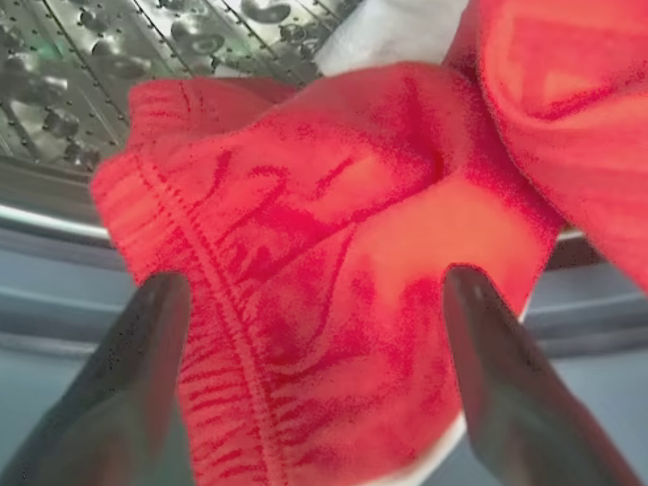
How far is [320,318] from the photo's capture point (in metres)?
0.12

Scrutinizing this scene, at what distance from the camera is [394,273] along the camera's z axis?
126mm

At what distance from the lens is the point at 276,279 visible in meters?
0.13

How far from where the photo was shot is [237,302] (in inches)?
4.92

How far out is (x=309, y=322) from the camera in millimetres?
124

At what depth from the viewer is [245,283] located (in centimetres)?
12.5

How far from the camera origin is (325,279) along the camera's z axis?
0.410 ft
